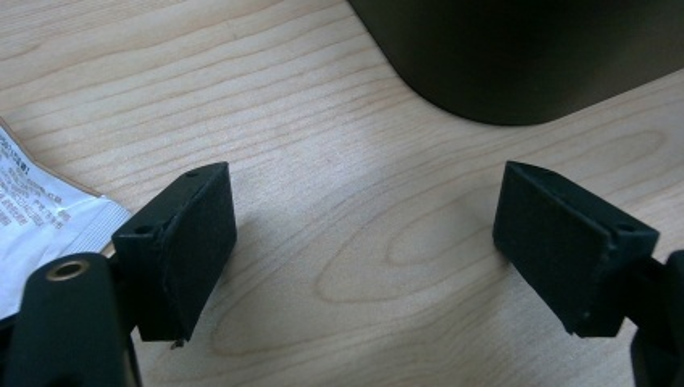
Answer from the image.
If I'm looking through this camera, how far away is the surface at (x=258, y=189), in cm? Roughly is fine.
11 cm.
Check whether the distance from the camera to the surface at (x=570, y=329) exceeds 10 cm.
Nope.
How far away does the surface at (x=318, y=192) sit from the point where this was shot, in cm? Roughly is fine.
11 cm.
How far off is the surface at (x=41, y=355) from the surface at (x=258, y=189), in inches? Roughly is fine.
3 in.
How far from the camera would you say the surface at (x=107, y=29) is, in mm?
136 mm.
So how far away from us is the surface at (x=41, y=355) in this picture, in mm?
44 mm.
